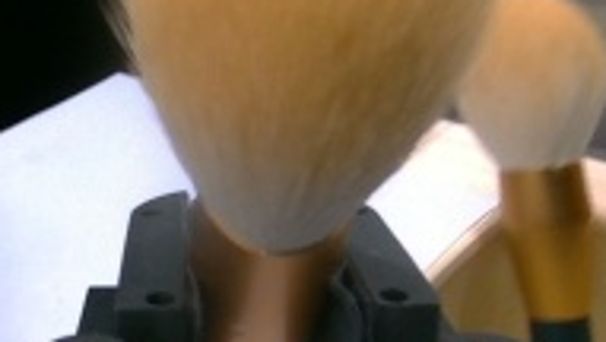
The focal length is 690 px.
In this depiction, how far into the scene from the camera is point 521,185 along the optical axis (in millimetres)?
213

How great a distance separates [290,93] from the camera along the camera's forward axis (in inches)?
2.45

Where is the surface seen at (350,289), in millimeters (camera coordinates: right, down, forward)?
(5, 14, 85)

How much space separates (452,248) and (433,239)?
7.07 inches

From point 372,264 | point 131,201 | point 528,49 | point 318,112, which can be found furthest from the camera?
point 131,201

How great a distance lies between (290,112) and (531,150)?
0.158 metres

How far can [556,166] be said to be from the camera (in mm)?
208

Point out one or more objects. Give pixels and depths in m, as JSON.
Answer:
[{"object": "makeup brush", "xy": [293, 64], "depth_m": 0.061}]

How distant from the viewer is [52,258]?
41.4 centimetres

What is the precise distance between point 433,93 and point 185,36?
2.3 cm

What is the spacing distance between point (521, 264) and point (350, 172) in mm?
163

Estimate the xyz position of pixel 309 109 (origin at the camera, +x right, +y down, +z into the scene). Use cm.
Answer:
(0.0, -0.5, 6.3)

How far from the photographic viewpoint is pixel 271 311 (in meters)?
0.087

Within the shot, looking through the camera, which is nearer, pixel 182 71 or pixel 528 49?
pixel 182 71

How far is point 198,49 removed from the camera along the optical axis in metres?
0.062

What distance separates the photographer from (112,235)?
42.8cm

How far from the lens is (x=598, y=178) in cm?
46.6

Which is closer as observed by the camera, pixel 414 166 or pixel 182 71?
pixel 182 71
